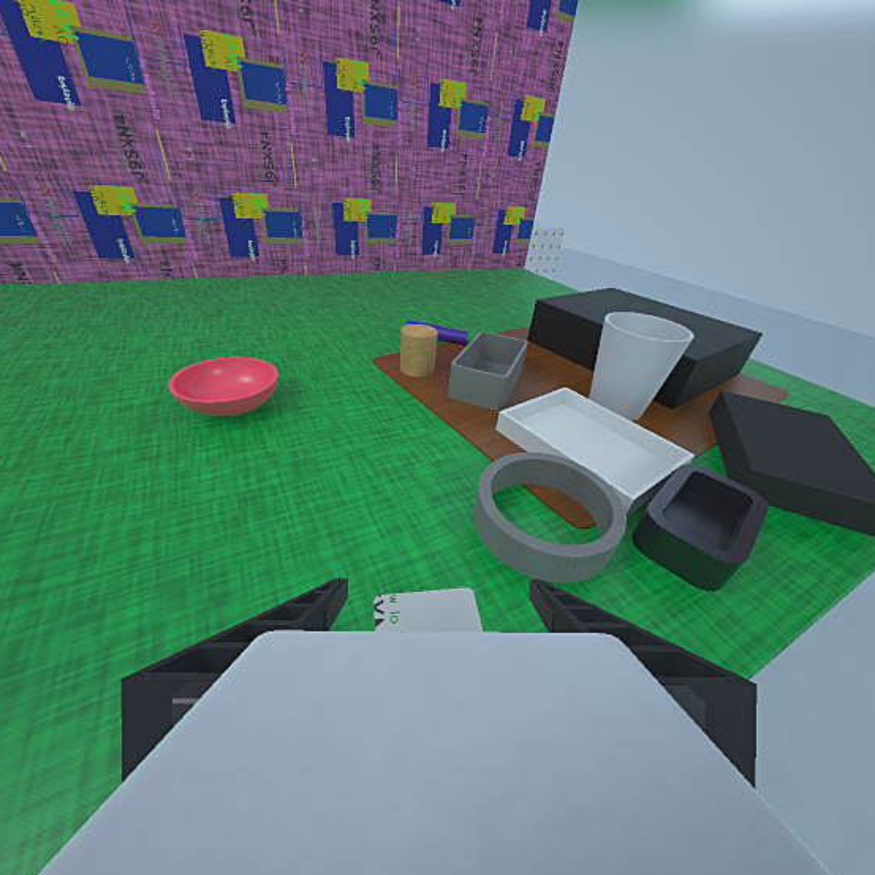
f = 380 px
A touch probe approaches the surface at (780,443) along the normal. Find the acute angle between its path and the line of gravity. about 0°
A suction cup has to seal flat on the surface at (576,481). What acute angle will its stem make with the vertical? about 89°
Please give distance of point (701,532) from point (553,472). about 10 centimetres
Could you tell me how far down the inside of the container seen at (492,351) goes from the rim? about 3 centimetres
